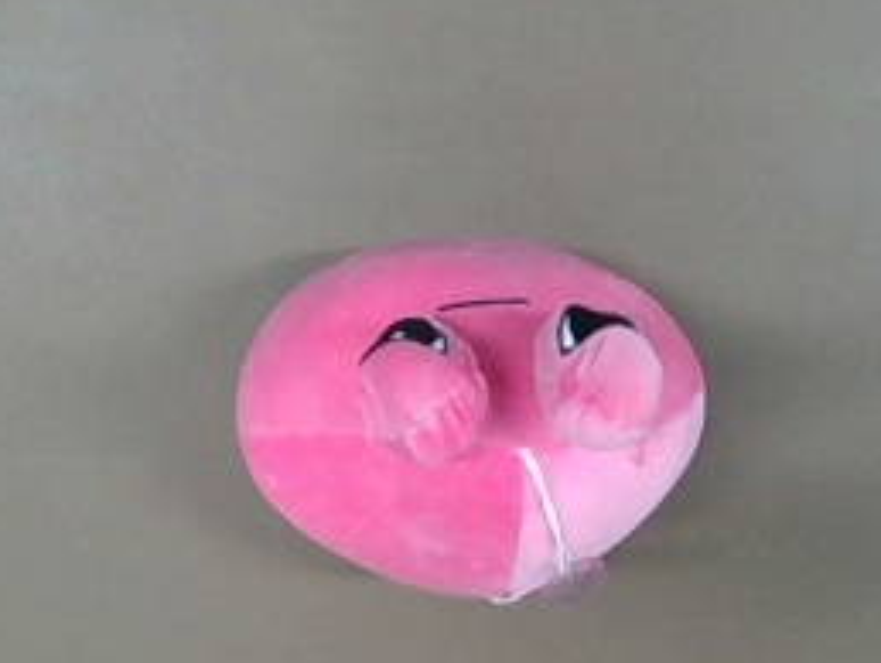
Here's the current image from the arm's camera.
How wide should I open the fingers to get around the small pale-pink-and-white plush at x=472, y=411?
around 17.0 cm
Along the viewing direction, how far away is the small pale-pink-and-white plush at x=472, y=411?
around 44.4 cm
